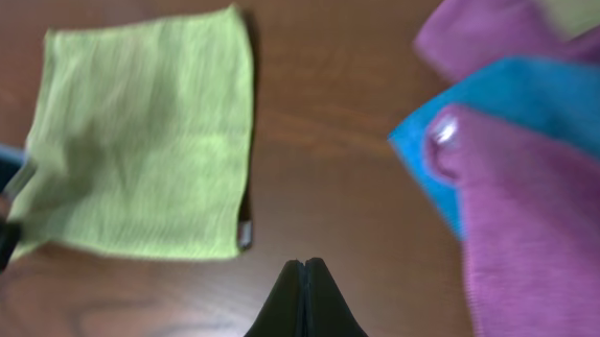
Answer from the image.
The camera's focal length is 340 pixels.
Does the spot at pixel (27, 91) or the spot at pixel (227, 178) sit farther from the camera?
The spot at pixel (27, 91).
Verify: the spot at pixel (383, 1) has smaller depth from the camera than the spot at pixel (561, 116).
No.
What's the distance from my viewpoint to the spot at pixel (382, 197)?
Around 312 mm.
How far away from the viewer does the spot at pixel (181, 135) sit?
Around 373 mm.
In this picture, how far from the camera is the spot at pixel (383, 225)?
Around 306 mm.
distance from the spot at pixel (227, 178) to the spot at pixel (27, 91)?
Around 328 mm.
